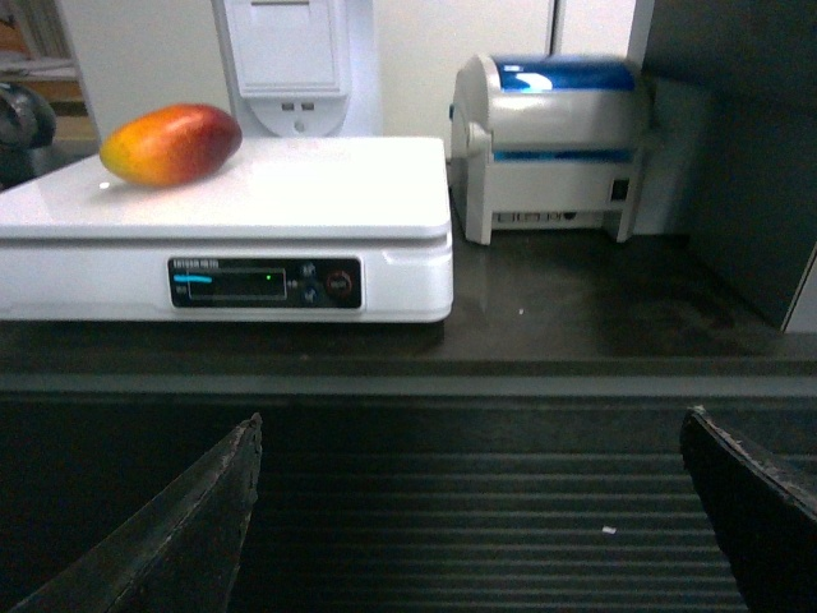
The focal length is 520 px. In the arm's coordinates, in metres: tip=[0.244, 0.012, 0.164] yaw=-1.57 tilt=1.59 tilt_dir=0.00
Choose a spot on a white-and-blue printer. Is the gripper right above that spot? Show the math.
White-and-blue printer: at (550, 143)
Where the gripper would land: below the picture
Gap right in the picture ~ 0.108 m
Gap up in the picture ~ 0.420 m
Picture right, in the arm's axes = (cos(yaw), sin(yaw)) = (cos(-1.57), sin(-1.57)) = (0.001, -1.000)
Picture up, in the arm's axes = (-sin(yaw), cos(yaw)) = (1.000, 0.001)
Move = gap right * picture right + gap up * picture up = 0.108 * (0.001, -1.000) + 0.420 * (1.000, 0.001) = (0.420, -0.108) m
Target = tip + move = (0.244, 0.012) + (0.420, -0.108) = (0.664, -0.096) m
Length of the move = sqrt(0.420**2 + (-0.108)**2) = 0.434 m
Lined up (within 0.02 m)? 0.434 >= 0.02, so no
